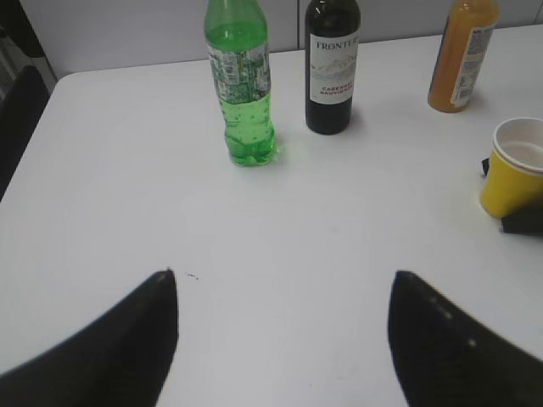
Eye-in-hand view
Operator: Is the spot at pixel (338, 123) more than 100 centimetres from where the picture was taken?
Robot: Nope.
Operator: So how far away from us is the spot at pixel (80, 176) in this picture (cm)?
Robot: Roughly 50.8 centimetres.
Operator: I want to know how far the spot at pixel (266, 180) is from the camera. (Unit: cm)
Robot: Roughly 49.2 centimetres.
Operator: Compute the depth of the spot at pixel (105, 64) in camera coordinates. (Unit: cm)
Robot: Roughly 68.3 centimetres.
